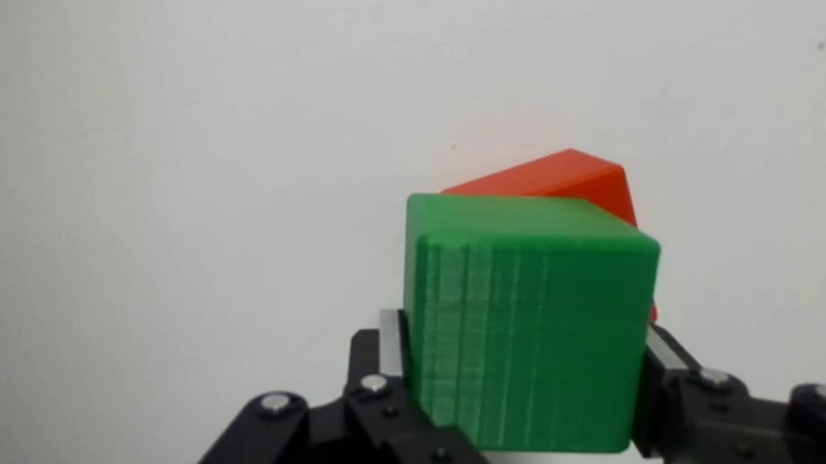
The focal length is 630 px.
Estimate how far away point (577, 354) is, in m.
0.138
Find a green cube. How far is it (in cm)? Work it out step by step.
Pixel: (529, 267)
Endpoints: (407, 319), (646, 327)
Apparent size = √((646 − 407)² + (327 − 319)²) = 239 px
Real size ≈ 5.2 cm
Distance from the camera = focal length × real size / apparent size = 630 × 5.2 / 239 = 13.7 cm
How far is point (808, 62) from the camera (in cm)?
20.9
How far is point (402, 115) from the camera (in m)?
0.215
